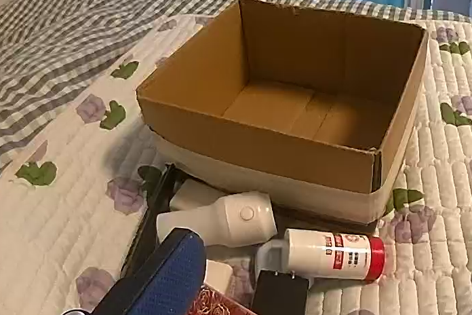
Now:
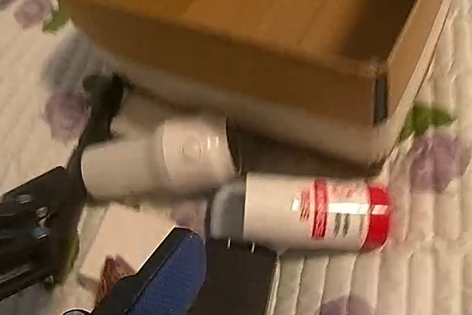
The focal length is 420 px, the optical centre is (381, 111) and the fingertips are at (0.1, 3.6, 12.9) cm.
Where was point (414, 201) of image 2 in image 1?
[398, 250]
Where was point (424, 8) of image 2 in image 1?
[399, 118]
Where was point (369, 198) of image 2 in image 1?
[370, 244]
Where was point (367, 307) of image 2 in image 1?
out of view
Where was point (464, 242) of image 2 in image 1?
[435, 271]
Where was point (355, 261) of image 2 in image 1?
[361, 289]
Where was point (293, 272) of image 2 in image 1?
[317, 300]
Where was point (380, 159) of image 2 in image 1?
[374, 221]
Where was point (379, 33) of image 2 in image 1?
[368, 137]
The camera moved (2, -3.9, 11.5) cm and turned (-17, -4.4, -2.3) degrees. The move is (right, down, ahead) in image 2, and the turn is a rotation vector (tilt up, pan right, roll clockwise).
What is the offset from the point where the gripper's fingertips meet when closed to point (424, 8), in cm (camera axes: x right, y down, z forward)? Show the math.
Match in image 1: (399, 118)
Lens distortion: too large to triangulate
Depth by eye ≈ 19.9 cm
Right of the camera = (x − centre x) × depth / focal length = (424 − 381) × 19.9 / 420 = 2.0 cm
Down from the camera = (y − centre y) × depth / focal length = (8 − 111) × 19.9 / 420 = -4.9 cm
Offset = (right, down, depth) − fingertips = (2.0, -4.9, 19.9) − (0.1, 3.6, 12.9) = (1.9, -8.5, 7.0) cm
Between the fingers? no
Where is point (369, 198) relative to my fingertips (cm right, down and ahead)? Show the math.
Match in image 1: (370, 244)
Lens distortion: small
Corrected for the turn = (370, 244) rotated by (17, 4.4, 2.3) degrees = (400, 115)
Disparity in y = 115 − 198 = -83 px
Pixels from centre = 115 − 111 = 4 px
Depth = (focal length × move down − pixels from centre × move ahead) / disparity = (420 × (-3.9) − 4 × 11.5) / (-83) = (-1638 − 46) / (-83) = -1684 / (-83) = 20.3 cm
Right of the camera = (x − centre x) × depth / focal length = (369 − 381) × 20.3 / 420 = -0.6 cm
Down from the camera = (y − centre y) × depth / focal length = (198 − 111) × 20.3 / 420 = 4.2 cm
Offset = (right, down, depth) − fingertips = (-0.6, 4.2, 20.3) − (0.1, 3.6, 12.9) = (-0.7, 0.6, 7.4) cm
Between the fingers? no
